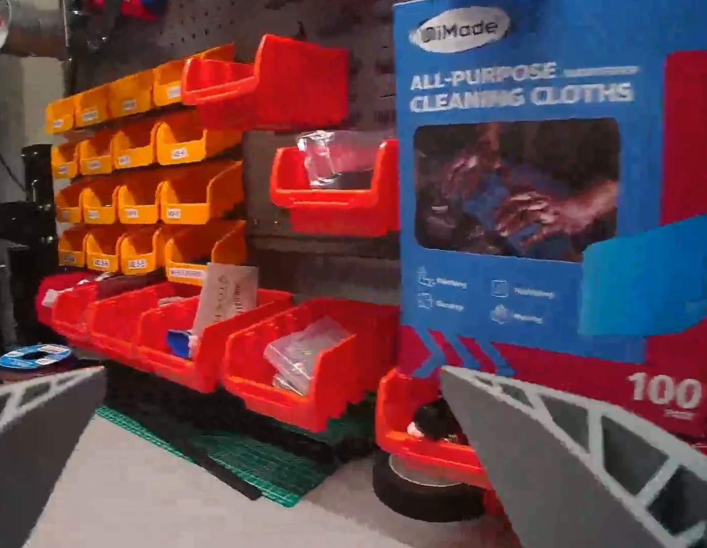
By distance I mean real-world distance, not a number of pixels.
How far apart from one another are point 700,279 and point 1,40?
91.4cm

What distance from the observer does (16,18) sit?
63.7cm

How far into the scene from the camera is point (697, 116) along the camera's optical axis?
0.748 feet

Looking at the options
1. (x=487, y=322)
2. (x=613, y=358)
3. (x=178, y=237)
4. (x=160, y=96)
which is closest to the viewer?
(x=613, y=358)

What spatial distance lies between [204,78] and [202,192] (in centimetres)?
19.0

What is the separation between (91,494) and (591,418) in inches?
19.65

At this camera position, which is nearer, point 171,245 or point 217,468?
point 217,468

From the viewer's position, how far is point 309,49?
0.45 meters

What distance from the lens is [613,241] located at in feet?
0.85

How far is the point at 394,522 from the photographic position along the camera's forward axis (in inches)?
16.92

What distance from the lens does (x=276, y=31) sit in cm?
57.0

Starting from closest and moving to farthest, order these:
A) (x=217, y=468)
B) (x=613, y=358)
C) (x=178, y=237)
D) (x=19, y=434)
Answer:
(x=19, y=434)
(x=613, y=358)
(x=217, y=468)
(x=178, y=237)

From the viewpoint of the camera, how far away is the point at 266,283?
0.65 m

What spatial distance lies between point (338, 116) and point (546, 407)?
477 mm

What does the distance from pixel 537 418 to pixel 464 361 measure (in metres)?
0.24

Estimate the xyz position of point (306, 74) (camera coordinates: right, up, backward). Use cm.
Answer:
(-4.1, 18.9, -45.8)

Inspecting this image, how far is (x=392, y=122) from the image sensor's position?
20.28 inches

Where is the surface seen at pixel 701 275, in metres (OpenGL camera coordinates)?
(0.172, -0.002, -0.244)

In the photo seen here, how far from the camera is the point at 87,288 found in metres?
0.65

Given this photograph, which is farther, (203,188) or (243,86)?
(203,188)

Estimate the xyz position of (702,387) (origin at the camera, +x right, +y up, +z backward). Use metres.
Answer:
(0.182, -0.060, -0.256)

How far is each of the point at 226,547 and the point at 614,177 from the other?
14.98 inches

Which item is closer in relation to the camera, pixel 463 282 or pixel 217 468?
pixel 463 282
